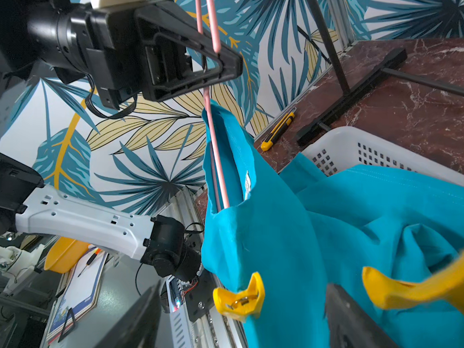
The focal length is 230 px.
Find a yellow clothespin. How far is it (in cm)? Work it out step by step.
Location: (239, 305)
Opposite edges: (217, 310), (264, 291)
Size in pixels = √((264 - 217)² + (310 - 291)²) = 51 px
Physical size ≈ 3.2 cm
Depth = focal length · physical size / size in pixels = 230 · 3.2 / 51 = 14.4 cm
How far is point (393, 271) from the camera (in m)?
0.191
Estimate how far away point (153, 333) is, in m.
0.088
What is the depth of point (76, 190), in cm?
65.4
